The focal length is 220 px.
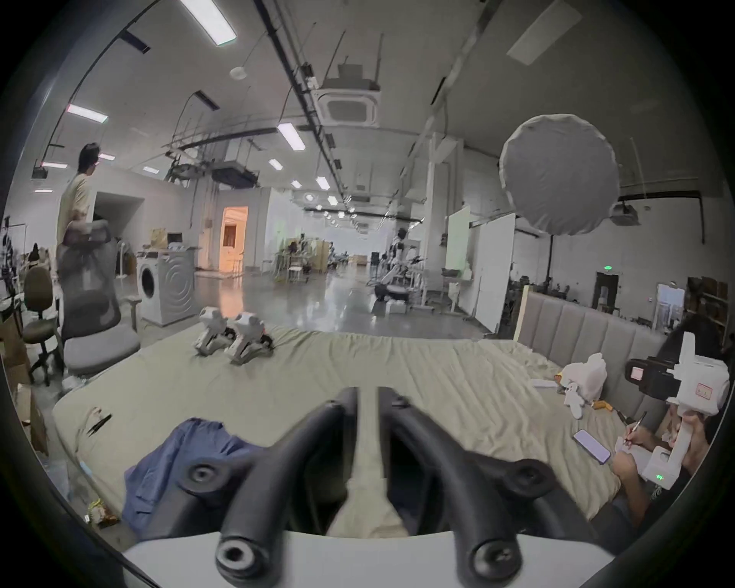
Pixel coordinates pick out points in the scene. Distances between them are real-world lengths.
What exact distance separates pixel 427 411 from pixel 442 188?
21.596 ft

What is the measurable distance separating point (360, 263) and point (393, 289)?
339.9 centimetres

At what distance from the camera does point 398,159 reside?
276.42 inches

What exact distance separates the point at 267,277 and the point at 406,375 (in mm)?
6168

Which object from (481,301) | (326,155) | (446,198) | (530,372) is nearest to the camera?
(530,372)

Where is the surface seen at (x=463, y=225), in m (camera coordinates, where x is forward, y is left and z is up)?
(3.987, -1.931, 1.392)

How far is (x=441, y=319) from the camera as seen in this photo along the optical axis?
361.5 centimetres

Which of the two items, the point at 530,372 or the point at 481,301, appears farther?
the point at 481,301

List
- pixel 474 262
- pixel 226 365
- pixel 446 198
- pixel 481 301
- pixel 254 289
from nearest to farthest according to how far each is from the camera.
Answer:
1. pixel 226 365
2. pixel 481 301
3. pixel 474 262
4. pixel 254 289
5. pixel 446 198

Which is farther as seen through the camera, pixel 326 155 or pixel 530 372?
pixel 326 155

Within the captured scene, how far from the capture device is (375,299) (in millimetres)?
4753

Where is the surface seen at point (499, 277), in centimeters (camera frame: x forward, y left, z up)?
(280.4, -192.4, 24.4)

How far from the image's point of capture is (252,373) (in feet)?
2.15

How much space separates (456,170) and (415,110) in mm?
2221

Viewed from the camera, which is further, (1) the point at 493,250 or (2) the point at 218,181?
(2) the point at 218,181

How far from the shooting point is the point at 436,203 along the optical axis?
5.82 metres

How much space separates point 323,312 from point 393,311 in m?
1.20

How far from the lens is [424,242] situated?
20.138 feet

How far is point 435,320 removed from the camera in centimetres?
351.8

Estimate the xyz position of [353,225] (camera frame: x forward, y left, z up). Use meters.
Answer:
(7.531, 0.531, 2.468)

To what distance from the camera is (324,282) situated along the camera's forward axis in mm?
6250

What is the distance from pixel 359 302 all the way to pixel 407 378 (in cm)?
355.7

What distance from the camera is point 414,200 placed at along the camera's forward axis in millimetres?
7382
